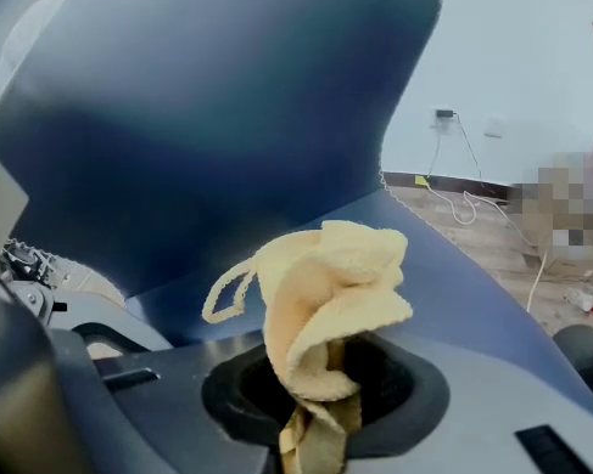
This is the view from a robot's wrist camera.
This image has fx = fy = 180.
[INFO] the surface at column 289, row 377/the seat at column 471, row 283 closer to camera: the surface at column 289, row 377
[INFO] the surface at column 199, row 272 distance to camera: 20.0 cm
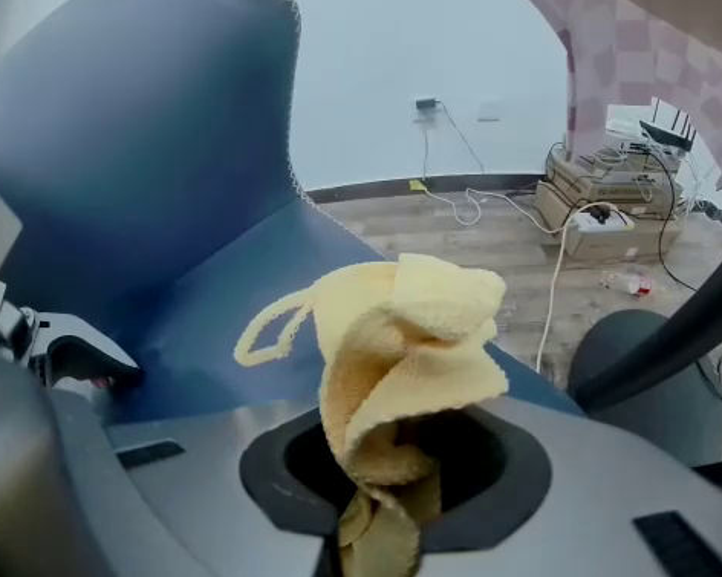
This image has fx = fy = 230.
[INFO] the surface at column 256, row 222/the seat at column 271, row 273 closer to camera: the seat at column 271, row 273
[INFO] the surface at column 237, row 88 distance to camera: 16.5 cm
